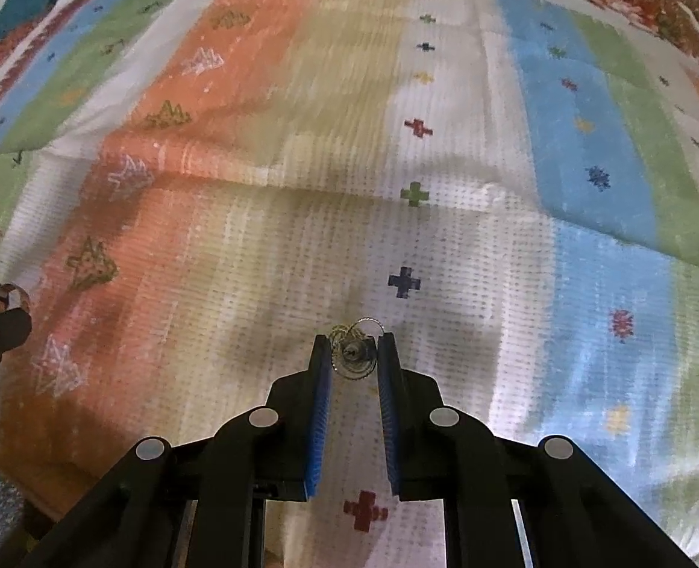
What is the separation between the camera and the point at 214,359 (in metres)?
0.178

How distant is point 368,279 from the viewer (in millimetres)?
191

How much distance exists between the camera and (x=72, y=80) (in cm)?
26.3

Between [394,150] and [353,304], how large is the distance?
0.336 feet

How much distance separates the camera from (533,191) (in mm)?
213

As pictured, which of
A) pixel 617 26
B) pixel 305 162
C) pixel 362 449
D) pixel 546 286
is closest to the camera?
pixel 362 449

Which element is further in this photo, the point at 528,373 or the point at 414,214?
the point at 414,214

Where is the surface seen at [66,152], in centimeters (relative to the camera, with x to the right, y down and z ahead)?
(-23.1, -10.1, 22.1)

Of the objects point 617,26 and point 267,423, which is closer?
point 267,423

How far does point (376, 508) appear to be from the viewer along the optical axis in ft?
0.482

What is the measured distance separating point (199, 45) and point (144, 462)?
1.126 ft

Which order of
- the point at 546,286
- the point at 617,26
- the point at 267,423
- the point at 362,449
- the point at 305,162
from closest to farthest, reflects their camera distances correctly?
the point at 267,423 → the point at 362,449 → the point at 546,286 → the point at 305,162 → the point at 617,26

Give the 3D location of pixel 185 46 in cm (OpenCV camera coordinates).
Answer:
(-15.7, -21.8, 27.0)

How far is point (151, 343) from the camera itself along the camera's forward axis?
179mm

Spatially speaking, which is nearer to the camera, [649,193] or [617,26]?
[649,193]

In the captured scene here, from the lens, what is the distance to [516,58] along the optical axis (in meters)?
0.270

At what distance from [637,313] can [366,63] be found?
0.884 ft

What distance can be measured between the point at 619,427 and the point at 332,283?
18.7 centimetres

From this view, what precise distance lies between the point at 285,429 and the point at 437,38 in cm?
33.3

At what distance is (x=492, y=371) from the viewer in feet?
0.566

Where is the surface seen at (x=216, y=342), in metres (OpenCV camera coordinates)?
(-0.068, 0.031, 0.181)

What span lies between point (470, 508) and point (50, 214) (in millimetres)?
294

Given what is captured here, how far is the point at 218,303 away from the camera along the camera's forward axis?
0.188m
